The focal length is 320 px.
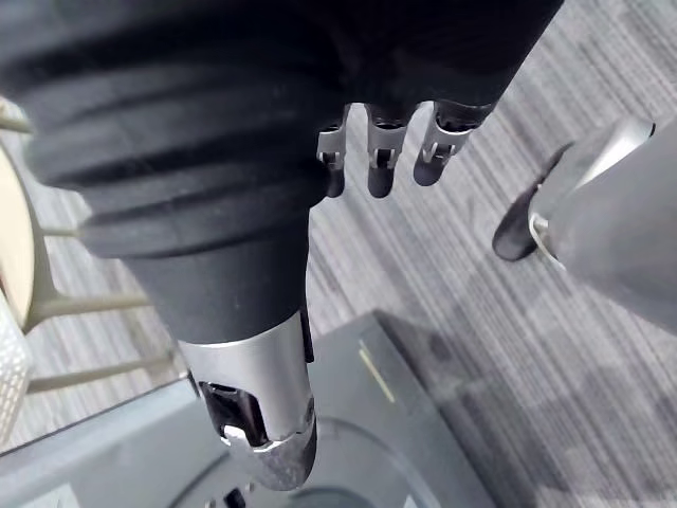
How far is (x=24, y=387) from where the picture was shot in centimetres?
39.0

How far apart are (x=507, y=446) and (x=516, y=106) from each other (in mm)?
585

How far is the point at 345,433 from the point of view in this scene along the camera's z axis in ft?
1.248

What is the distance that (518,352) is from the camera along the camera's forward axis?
54.5cm

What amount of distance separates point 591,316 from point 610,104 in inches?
12.78

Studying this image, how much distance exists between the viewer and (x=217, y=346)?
0.197 ft

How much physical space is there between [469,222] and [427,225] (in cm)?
7.1

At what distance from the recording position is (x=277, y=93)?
48mm

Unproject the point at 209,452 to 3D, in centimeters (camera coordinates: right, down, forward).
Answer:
(-9.6, 15.0, 25.6)

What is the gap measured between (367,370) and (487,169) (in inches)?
15.53

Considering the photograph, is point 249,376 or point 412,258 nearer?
point 249,376

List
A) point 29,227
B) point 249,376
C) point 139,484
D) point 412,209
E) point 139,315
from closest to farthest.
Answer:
point 249,376
point 139,484
point 29,227
point 412,209
point 139,315

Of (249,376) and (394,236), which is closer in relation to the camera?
(249,376)

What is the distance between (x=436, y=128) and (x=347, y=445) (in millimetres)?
358

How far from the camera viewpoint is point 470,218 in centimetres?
56.6

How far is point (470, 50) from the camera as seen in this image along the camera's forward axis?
0.067 m

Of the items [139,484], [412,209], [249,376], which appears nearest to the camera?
[249,376]

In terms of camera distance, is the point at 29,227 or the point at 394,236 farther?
the point at 394,236

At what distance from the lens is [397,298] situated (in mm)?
633

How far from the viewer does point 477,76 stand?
7.8 cm

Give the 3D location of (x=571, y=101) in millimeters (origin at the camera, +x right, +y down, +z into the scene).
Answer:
(380, -257, 496)

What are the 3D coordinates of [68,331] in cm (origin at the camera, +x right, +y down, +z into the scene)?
(-97.1, 24.8, 118.5)

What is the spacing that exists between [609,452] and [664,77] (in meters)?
0.573
